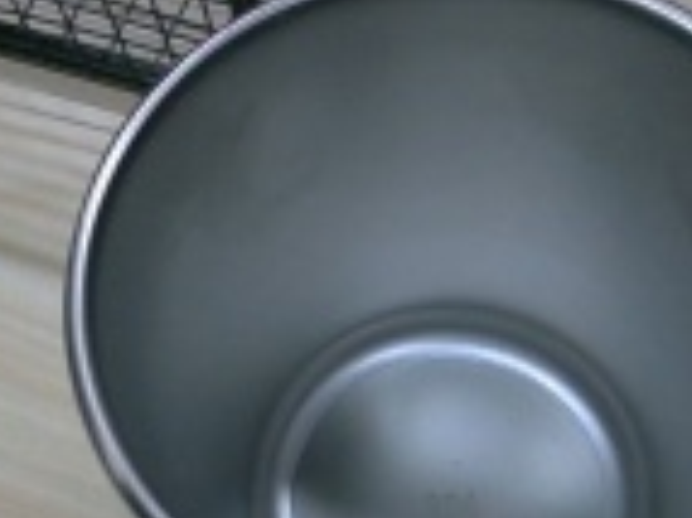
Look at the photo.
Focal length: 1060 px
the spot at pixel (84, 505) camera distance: 0.210 m.
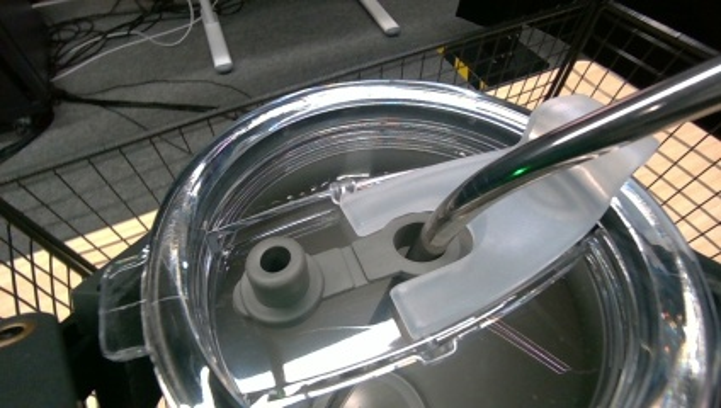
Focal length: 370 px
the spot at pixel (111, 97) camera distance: 1.477 m.
